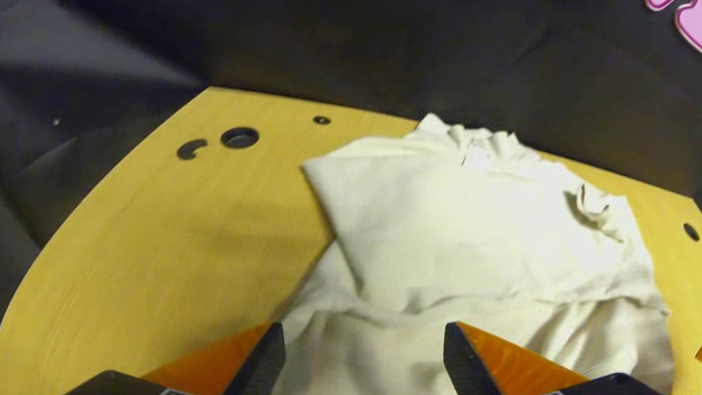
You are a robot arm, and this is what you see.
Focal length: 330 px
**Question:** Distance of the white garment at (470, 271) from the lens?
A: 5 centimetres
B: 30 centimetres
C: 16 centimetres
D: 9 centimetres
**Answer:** B

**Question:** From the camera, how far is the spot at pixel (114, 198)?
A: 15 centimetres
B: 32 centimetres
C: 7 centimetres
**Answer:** B

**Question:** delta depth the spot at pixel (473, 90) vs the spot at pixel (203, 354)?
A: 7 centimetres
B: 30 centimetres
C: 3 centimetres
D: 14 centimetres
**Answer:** B

